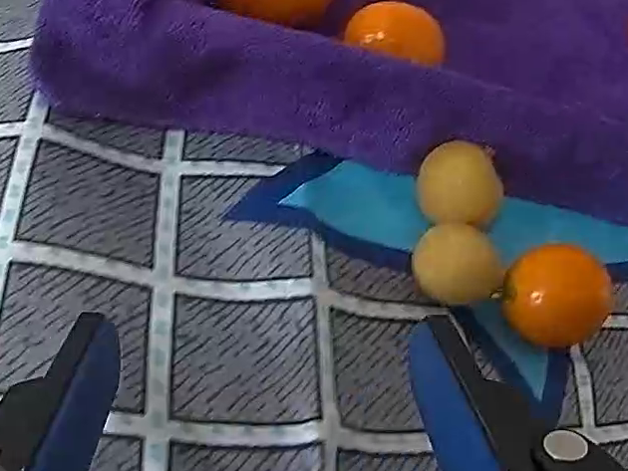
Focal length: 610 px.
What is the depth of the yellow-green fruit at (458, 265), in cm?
16.6
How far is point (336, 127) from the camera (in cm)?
18.5
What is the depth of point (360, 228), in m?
0.179
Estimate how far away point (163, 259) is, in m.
0.158
